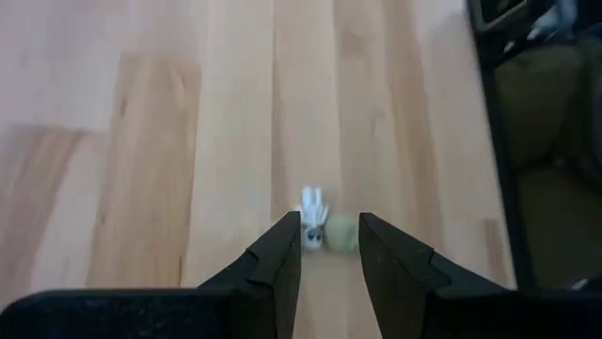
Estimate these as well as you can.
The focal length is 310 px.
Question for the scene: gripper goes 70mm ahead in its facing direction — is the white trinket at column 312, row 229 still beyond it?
No

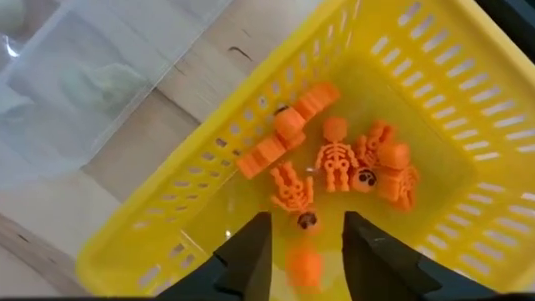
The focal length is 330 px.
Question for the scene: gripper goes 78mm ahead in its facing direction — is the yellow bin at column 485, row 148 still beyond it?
No

